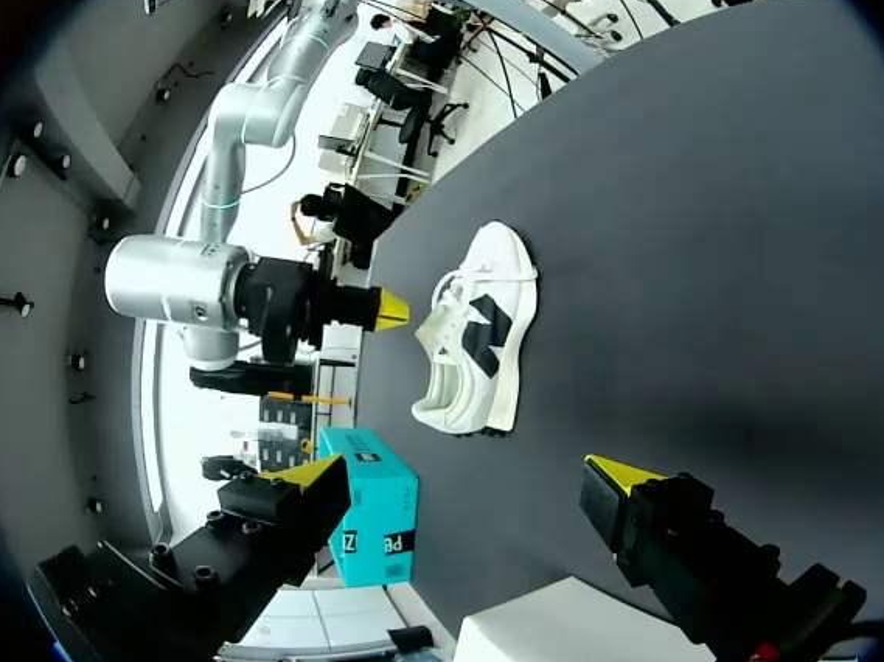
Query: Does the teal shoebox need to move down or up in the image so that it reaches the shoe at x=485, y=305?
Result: Up.
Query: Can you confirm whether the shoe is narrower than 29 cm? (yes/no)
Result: Yes.
